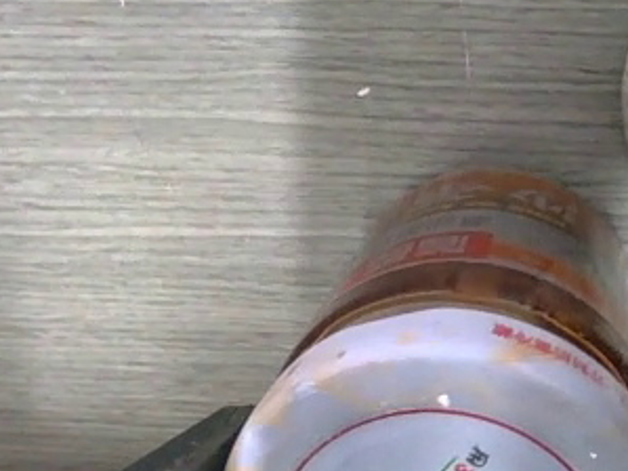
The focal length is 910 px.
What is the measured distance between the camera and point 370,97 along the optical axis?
0.644ft

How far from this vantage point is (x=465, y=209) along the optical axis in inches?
6.21

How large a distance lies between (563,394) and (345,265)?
0.356ft

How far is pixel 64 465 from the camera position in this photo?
0.246 meters

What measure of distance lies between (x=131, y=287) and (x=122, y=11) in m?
0.062

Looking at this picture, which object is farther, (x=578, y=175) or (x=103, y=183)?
(x=103, y=183)

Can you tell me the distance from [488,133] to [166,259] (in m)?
0.080

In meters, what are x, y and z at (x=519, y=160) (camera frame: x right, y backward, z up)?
(0.044, -0.192, 0.016)

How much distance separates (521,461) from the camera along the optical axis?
104 mm

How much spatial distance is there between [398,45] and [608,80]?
44 millimetres

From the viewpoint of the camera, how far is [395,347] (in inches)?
4.26

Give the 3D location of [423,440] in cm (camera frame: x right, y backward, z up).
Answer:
(1.3, -10.7, -2.4)

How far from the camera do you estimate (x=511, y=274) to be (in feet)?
0.410

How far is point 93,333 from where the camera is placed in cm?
23.1

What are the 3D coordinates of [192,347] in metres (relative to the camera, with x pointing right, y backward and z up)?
(-0.028, -0.226, -0.027)

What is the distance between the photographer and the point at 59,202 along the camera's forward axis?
22.2 centimetres

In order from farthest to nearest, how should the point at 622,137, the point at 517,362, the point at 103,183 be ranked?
the point at 103,183, the point at 622,137, the point at 517,362

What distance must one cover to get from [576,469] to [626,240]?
0.324 feet

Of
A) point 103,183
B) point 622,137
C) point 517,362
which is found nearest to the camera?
point 517,362

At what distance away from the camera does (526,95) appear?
0.187m

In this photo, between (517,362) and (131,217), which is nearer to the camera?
(517,362)

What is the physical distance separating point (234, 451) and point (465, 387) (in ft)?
0.107

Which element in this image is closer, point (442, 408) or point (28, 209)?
point (442, 408)
